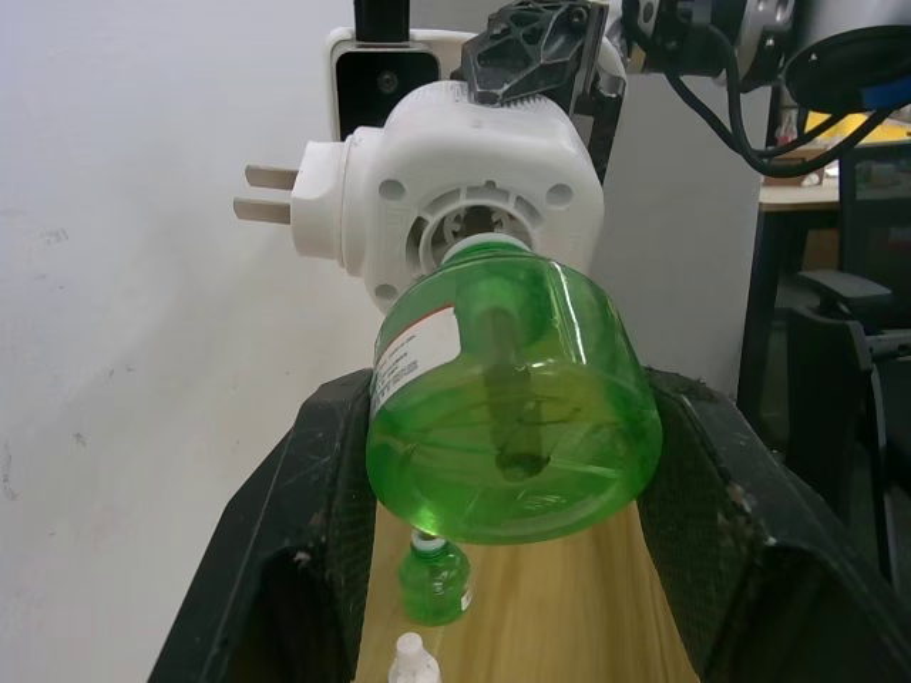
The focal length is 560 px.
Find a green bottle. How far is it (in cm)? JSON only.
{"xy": [517, 426], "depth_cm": 7.3}
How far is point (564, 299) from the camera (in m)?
0.08
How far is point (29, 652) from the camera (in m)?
0.19
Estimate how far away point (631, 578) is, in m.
0.35
